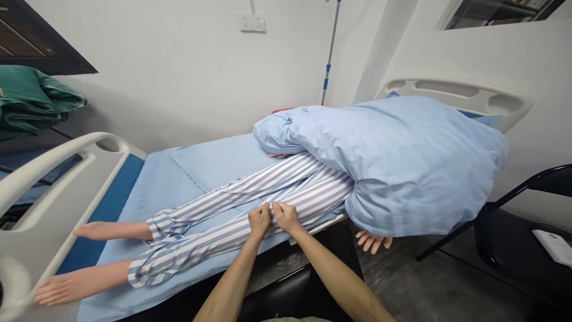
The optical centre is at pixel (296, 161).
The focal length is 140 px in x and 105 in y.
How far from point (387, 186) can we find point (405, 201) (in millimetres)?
63

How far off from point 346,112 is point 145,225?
0.869 metres

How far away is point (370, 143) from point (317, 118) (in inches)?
9.58

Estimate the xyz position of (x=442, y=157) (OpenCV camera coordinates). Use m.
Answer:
(0.375, -0.014, 0.358)

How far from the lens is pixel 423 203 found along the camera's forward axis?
1.136ft

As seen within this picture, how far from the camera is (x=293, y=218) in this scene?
37.8 cm

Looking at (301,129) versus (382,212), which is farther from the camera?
(301,129)

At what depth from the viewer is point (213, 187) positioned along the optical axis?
66.3 centimetres

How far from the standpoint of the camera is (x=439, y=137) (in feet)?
1.307

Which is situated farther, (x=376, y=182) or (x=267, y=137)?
(x=267, y=137)

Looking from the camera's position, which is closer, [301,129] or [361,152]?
[361,152]

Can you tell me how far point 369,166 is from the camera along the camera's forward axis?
37.9cm

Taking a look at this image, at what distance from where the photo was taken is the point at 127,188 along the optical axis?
652 millimetres

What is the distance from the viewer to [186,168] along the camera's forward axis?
75.6cm

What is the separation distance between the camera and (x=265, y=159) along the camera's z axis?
2.760 ft

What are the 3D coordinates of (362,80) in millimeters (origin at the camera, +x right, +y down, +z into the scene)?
(565, -919, 1201)

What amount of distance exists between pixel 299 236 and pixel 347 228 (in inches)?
15.59

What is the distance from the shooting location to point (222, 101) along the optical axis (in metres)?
1.098

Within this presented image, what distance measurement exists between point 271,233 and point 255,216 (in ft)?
0.459

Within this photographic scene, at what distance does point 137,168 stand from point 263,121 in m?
0.780

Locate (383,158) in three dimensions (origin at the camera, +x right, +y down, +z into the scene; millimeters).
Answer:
(233, -13, 371)

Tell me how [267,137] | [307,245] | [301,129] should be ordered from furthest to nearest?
[267,137] → [301,129] → [307,245]

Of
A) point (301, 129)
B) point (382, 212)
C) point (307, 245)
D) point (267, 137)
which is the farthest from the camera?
point (267, 137)
